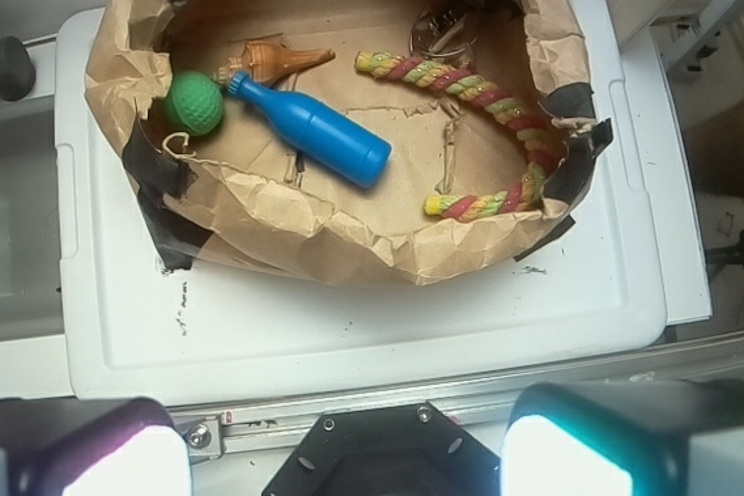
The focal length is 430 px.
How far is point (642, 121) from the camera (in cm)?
30.3
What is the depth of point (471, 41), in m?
0.30
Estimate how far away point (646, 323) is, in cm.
29.0
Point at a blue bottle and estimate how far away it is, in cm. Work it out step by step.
Position in the image: (313, 127)
Endpoints: (232, 80), (382, 168)
Size in pixels = √((382 − 232)² + (168 − 80)²) = 174 px
True size ≈ 11.4 cm
Depth = focal length × true size ÷ size in pixels = 430 × 11.4 ÷ 174 = 28.2 cm
